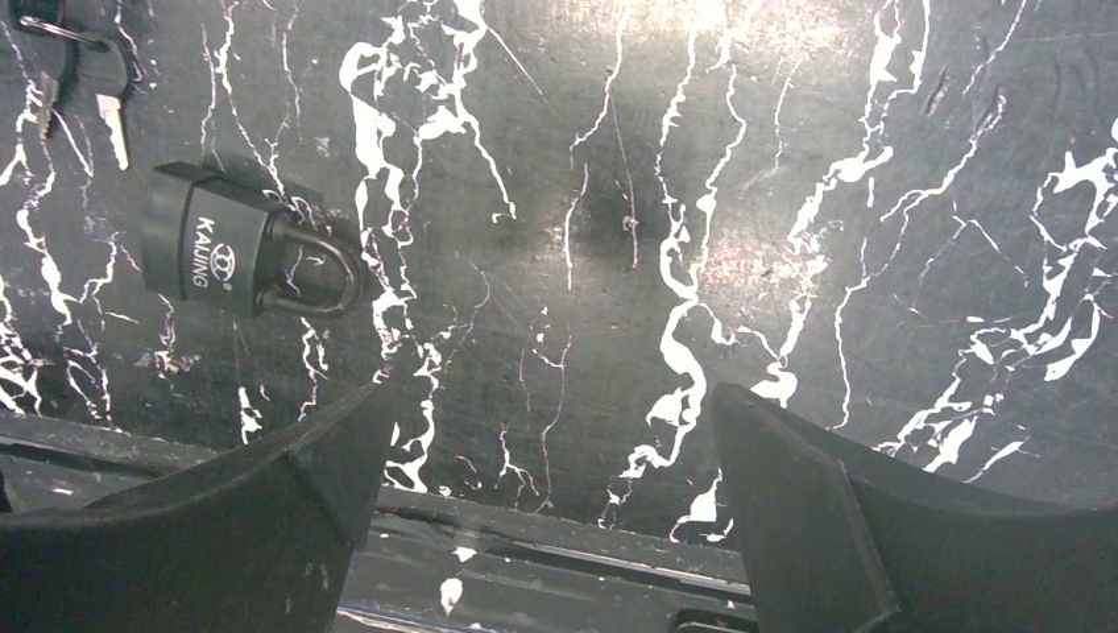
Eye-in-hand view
To fit around the padlock located at <219, 230>, the fingers should spread five centimetres.
The key located at <103, 60> sits twenty-three centimetres from the camera.
